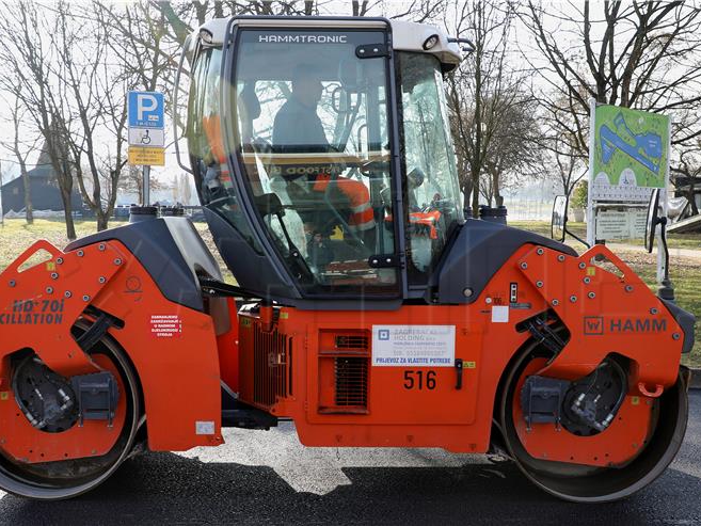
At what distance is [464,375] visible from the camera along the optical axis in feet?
12.4

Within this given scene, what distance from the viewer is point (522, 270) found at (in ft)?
12.3

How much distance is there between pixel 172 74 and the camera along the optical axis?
38.1 feet

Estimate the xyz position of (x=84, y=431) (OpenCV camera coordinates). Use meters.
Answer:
(-1.51, 0.96, 3.88)

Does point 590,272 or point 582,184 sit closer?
point 590,272

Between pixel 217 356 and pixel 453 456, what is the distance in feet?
6.09

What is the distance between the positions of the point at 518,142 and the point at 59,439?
1774 centimetres

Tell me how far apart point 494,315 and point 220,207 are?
1736 millimetres

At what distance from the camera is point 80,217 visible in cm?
5315

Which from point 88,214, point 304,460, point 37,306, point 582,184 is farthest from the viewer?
point 88,214

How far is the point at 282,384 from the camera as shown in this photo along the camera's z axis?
3.86 metres

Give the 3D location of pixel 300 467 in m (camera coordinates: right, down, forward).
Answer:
(-0.32, 1.31, 4.37)

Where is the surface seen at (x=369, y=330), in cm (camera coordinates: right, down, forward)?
(11, 37, 377)

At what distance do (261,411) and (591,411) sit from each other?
1918mm

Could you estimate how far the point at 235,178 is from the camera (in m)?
3.85

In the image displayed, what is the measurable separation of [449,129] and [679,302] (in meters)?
7.22

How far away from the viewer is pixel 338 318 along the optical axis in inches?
148

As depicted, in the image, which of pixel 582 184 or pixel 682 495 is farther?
pixel 582 184

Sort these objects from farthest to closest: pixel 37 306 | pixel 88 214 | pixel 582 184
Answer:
pixel 88 214 > pixel 582 184 > pixel 37 306

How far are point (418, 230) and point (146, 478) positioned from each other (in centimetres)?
225

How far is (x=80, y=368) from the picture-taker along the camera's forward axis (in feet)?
12.3

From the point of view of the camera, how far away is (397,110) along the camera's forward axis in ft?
12.2
